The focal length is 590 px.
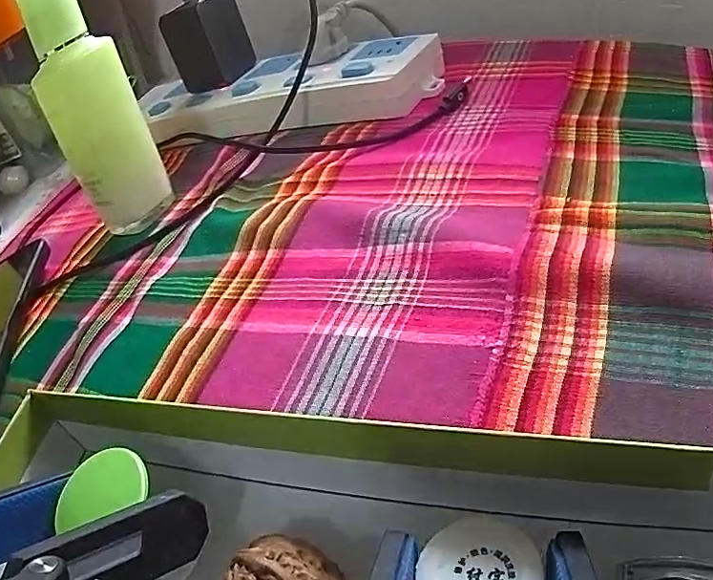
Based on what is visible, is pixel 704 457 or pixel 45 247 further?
pixel 45 247

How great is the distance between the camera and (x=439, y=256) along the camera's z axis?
209 mm

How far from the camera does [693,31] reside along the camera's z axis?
0.372 meters

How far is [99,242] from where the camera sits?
32.6 centimetres

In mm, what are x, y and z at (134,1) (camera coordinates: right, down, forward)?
(-245, -310, 538)

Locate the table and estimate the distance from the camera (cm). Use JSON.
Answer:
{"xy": [670, 257], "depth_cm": 17.9}

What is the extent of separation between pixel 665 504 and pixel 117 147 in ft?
0.959

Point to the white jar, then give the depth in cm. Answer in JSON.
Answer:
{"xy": [477, 579], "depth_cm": 10.4}

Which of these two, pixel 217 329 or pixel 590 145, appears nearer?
pixel 217 329

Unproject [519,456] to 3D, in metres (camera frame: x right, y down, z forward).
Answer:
(0.033, 0.033, 0.111)

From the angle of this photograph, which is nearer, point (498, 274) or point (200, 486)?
point (200, 486)

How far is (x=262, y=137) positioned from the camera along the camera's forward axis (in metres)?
0.346

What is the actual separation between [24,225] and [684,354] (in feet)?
1.485

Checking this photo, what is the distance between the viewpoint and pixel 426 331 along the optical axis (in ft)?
0.613

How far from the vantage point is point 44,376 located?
0.805 ft

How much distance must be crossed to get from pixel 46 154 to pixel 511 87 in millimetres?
421

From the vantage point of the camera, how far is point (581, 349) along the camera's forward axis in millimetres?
163

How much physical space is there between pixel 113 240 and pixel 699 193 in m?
0.298

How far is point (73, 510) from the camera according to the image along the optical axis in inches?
5.39
